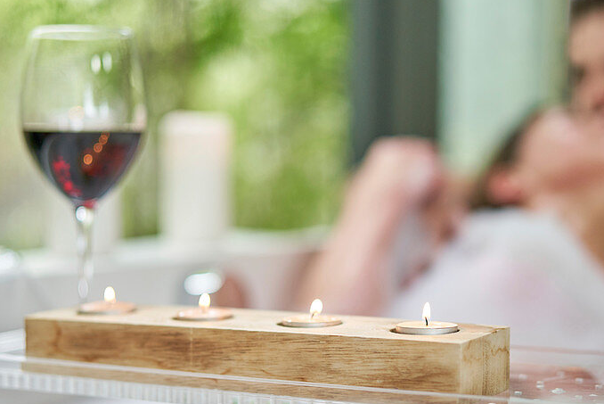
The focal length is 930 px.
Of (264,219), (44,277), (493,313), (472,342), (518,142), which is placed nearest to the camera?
(472,342)

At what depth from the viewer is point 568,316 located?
1413mm

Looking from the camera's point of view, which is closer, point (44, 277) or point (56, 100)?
point (56, 100)

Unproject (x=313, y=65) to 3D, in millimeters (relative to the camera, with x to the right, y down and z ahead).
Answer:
(26, -310, 2141)

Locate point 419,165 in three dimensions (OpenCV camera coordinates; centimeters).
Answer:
(21, -6, 166)

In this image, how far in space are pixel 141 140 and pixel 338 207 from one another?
1421 mm

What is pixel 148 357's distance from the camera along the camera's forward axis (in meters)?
0.55

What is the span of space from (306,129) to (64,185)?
4.82ft

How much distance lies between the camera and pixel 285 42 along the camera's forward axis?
210 cm

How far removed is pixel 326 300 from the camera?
1.56 m

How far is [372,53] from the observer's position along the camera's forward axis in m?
1.94

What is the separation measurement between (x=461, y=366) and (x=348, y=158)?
153cm

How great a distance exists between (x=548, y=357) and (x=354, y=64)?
144 cm

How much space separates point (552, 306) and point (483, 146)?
1.37 feet

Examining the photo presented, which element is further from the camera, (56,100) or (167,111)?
(167,111)

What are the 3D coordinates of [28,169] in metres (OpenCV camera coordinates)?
(-0.43, -0.05, 1.47)

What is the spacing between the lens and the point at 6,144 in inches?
56.7

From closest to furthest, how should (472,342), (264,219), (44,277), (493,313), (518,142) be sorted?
(472,342) → (44,277) → (493,313) → (518,142) → (264,219)

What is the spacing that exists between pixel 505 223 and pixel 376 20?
0.58 m

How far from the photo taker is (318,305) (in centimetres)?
54

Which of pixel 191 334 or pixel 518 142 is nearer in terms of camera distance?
pixel 191 334

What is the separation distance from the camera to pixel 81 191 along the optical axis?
67 cm

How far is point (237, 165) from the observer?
2.04 m
